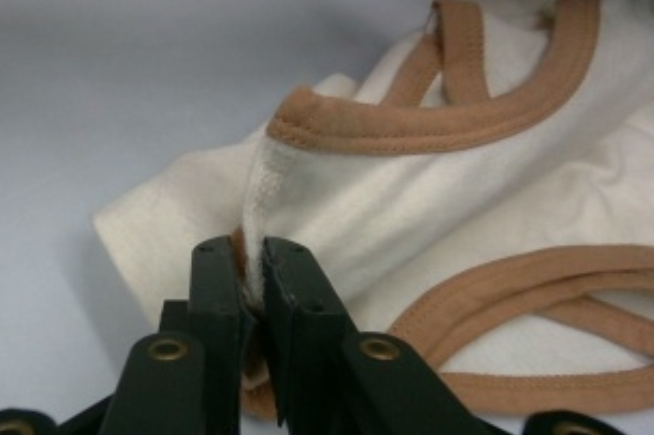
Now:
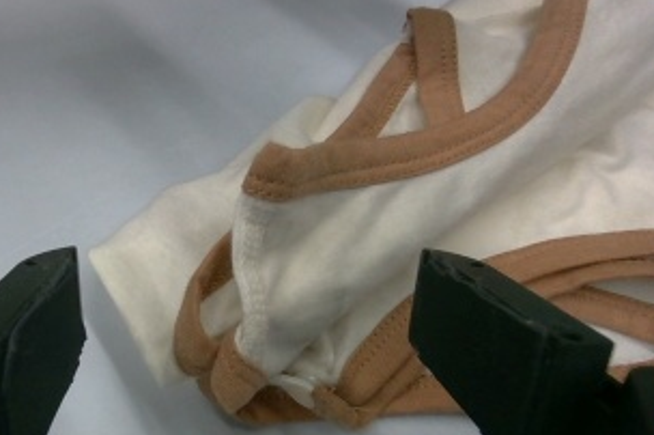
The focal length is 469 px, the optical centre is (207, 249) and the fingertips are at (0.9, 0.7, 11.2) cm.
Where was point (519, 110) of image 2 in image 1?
[549, 98]
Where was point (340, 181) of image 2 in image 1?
[370, 147]
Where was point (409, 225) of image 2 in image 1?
[437, 201]
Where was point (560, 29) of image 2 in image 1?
[580, 28]
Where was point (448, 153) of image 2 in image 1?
[482, 132]
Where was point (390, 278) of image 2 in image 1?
[411, 257]
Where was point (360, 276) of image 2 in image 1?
[379, 248]
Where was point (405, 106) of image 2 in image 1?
[432, 94]
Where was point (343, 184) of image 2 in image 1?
[372, 149]
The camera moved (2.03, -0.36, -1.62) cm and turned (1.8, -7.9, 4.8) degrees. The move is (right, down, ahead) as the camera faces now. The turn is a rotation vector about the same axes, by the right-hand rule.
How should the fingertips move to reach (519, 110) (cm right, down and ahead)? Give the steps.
Same point in image 1: (549, 98)
Lens distortion: small
With the camera's turn undone = (549, 98) rotated by (-1.8, 7.9, -4.8) degrees = (639, 63)
Disparity in x = 639 - 519 = 120 px
Pixels from centre = 639 - 207 = 432 px
Depth = (focal length × move right - pixels from centre × move ahead) / disparity = (469 × 2.03 - 432 × (-1.62)) / 120 = (952.07 - (-699.84)) / 120 = 1651.91 / 120 = 13.8 cm
Right of the camera = (x - centre x) × depth / focal length = (519 - 207) × 13.8 / 469 = 9.2 cm
Down from the camera = (y - centre y) × depth / focal length = (110 - 249) × 13.8 / 469 = -4.1 cm
Offset = (right, down, depth) - fingertips = (9.2, -4.1, 13.8) - (0.9, 0.7, 11.2) = (8.3, -4.8, 2.6) cm
Between the fingers? no
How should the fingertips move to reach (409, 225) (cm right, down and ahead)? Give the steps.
Same point in image 1: (437, 201)
Lens distortion: small
With the camera's turn undone = (437, 201) rotated by (-1.8, 7.9, -4.8) degrees = (518, 189)
Disparity in x = 518 - 409 = 109 px
Pixels from centre = 518 - 207 = 311 px
Depth = (focal length × move right - pixels from centre × move ahead) / disparity = (469 × 2.03 - 311 × (-1.62)) / 109 = (952.07 - (-503.82)) / 109 = 1455.89 / 109 = 13.4 cm
Right of the camera = (x - centre x) × depth / focal length = (409 - 207) × 13.4 / 469 = 5.8 cm
Down from the camera = (y - centre y) × depth / focal length = (225 - 249) × 13.4 / 469 = -0.7 cm
Offset = (right, down, depth) - fingertips = (5.8, -0.7, 13.4) - (0.9, 0.7, 11.2) = (4.9, -1.4, 2.2) cm
Between the fingers? no
